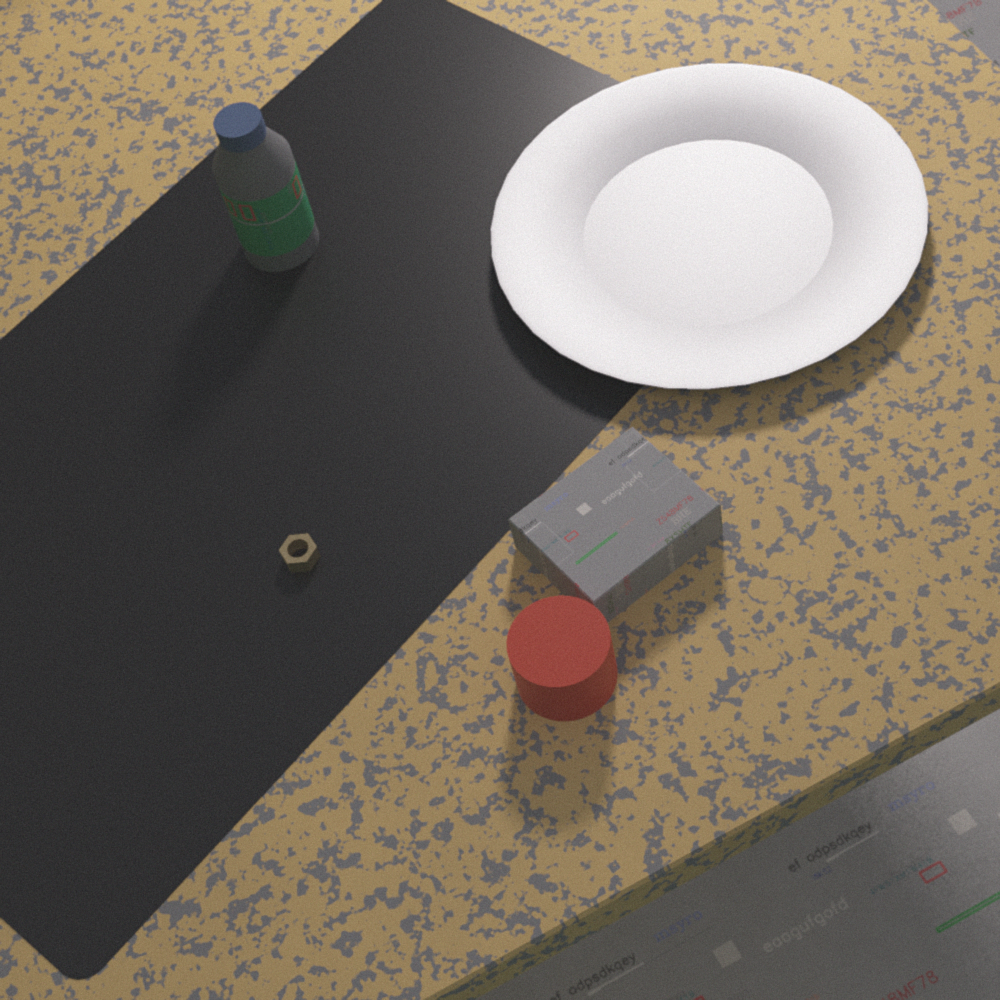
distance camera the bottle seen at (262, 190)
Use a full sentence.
In camera coordinates, the bottle seen at (262, 190) has a depth of 45.2 inches.
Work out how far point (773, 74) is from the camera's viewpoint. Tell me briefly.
The distance between the lens and point (773, 74) is 47.9 inches.
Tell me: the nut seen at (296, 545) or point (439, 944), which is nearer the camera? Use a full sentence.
Looking at the nut seen at (296, 545) and point (439, 944), what sits nearer the lens is point (439, 944).
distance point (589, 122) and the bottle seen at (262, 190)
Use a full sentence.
The straight-line distance between point (589, 122) and the bottle seen at (262, 190) is 8.9 inches.
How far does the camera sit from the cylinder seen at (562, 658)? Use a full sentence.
The cylinder seen at (562, 658) lies at roughly 38.2 inches from the camera.
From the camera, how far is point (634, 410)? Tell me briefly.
The distance between the lens and point (634, 410) is 43.4 inches.
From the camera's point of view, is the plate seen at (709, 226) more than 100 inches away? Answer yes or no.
no
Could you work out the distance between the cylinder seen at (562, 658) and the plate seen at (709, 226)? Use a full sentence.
The cylinder seen at (562, 658) and the plate seen at (709, 226) sit about 13.2 inches from each other.
